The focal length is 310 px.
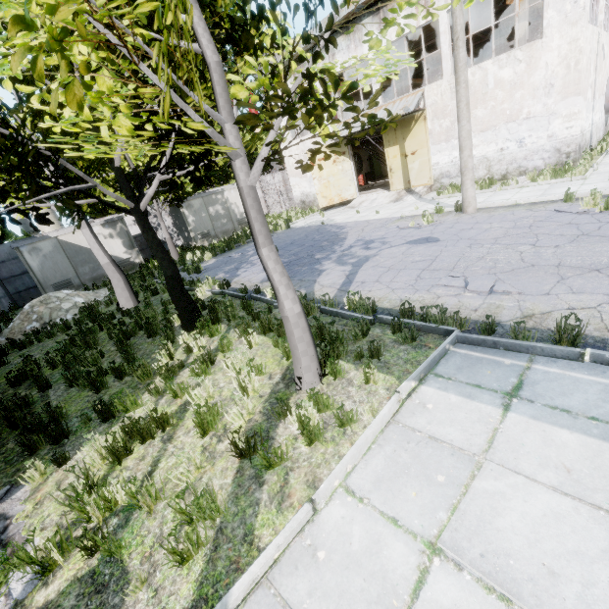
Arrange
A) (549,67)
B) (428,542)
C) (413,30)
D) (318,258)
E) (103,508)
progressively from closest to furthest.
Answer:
(428,542)
(413,30)
(103,508)
(318,258)
(549,67)

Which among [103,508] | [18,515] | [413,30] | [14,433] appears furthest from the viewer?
[14,433]

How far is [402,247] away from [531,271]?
4138 millimetres

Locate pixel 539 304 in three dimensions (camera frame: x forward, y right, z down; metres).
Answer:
(5.15, 3.87, 0.00)

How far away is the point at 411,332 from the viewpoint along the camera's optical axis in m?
5.03

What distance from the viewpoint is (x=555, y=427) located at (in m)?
3.14

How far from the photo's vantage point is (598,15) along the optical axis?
572 inches

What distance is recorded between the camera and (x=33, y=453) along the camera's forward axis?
5.03 metres

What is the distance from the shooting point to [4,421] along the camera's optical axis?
5840 millimetres

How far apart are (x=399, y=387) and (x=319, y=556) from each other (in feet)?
6.73

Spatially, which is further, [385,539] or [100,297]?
[100,297]

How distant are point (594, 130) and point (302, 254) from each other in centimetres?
1729

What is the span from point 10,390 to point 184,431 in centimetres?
628

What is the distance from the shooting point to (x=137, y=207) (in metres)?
7.16

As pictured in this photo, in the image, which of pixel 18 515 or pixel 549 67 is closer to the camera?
pixel 18 515

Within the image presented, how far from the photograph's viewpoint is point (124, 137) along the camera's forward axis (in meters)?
3.02

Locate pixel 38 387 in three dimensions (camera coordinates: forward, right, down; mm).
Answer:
(6953, -5871, 1841)

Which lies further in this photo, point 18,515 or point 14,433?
point 14,433

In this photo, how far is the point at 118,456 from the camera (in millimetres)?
4284

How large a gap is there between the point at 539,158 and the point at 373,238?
9.74 m

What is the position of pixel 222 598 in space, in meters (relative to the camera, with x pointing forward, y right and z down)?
(2.44, -0.64, 2.28)

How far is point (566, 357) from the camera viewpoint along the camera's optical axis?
3.90 meters

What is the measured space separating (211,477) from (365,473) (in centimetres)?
181
